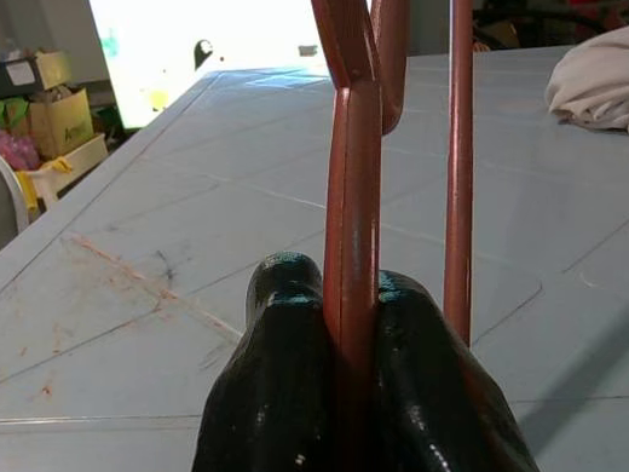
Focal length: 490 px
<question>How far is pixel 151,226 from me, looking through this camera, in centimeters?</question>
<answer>31.6</answer>
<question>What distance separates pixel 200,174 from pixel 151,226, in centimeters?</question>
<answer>9.8</answer>
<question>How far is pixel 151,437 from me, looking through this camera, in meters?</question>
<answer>0.156</answer>
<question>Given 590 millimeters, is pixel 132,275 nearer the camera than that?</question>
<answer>Yes.</answer>
